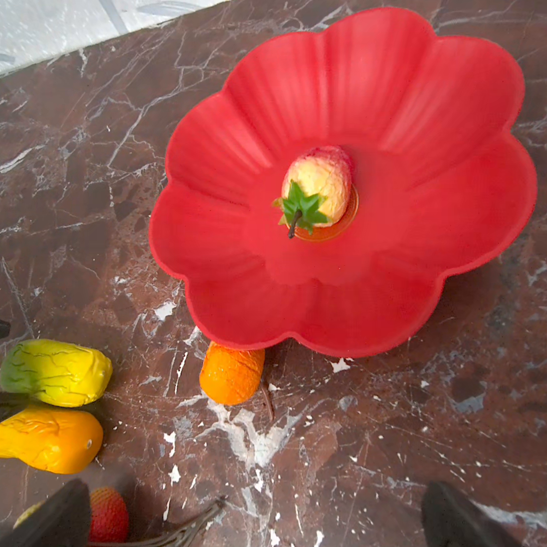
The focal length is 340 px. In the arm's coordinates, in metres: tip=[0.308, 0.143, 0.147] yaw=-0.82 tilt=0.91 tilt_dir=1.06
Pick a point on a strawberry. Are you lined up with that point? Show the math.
Strawberry: at (110, 516)
Where the gripper would land if lowered vertically: (331, 468)
Offset right in the picture ≈ -0.148 m
Offset up in the picture ≈ -0.028 m
Picture right, in the arm's axes = (cos(yaw), sin(yaw)) = (cos(-0.82), sin(-0.82)) = (0.682, -0.731)
Picture up, in the arm's axes = (-sin(yaw), cos(yaw)) = (0.731, 0.682)
Move = offset right × picture right + offset up × picture up = -0.148 × (0.682, -0.731) + (-0.028) × (0.731, 0.682) = (-0.121, 0.089) m
Goal = tip + move = (0.308, 0.143) + (-0.121, 0.089) = (0.187, 0.232) m
Length of the move = √((-0.121)² + 0.089²) = 0.150 m
Lined up (within 0.02 m)? 0.150 ≥ 0.02, so no
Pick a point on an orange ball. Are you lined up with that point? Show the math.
Orange ball: at (230, 378)
Where the gripper would land if lowered vertically: (331, 468)
Offset right in the picture ≈ -0.051 m
Offset up in the picture ≈ 0.050 m
Picture right, in the arm's axes = (cos(yaw), sin(yaw)) = (cos(-0.82), sin(-0.82)) = (0.682, -0.731)
Picture up, in the arm's axes = (-sin(yaw), cos(yaw)) = (0.731, 0.682)
Move = offset right × picture right + offset up × picture up = -0.051 × (0.682, -0.731) + 0.050 × (0.731, 0.682) = (0.002, 0.071) m
Goal = tip + move = (0.308, 0.143) + (0.002, 0.071) = (0.310, 0.214) m
Length of the move = √(0.002² + 0.071²) = 0.071 m
Lined up (within 0.02 m)? 0.071 ≥ 0.02, so no
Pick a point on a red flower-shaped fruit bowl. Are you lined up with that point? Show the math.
Red flower-shaped fruit bowl: at (387, 90)
Where the gripper would land if lowered vertically: (331, 468)
Offset right in the picture ≈ 0.071 m
Offset up in the picture ≈ 0.249 m
Picture right, in the arm's axes = (cos(yaw), sin(yaw)) = (cos(-0.82), sin(-0.82)) = (0.682, -0.731)
Picture up, in the arm's axes = (-sin(yaw), cos(yaw)) = (0.731, 0.682)
Move = offset right × picture right + offset up × picture up = 0.071 × (0.682, -0.731) + 0.249 × (0.731, 0.682) = (0.230, 0.118) m
Goal = tip + move = (0.308, 0.143) + (0.230, 0.118) = (0.538, 0.261) m
Length of the move = √(0.230² + 0.118²) = 0.259 m
Lined up (within 0.02 m)? 0.259 ≥ 0.02, so no
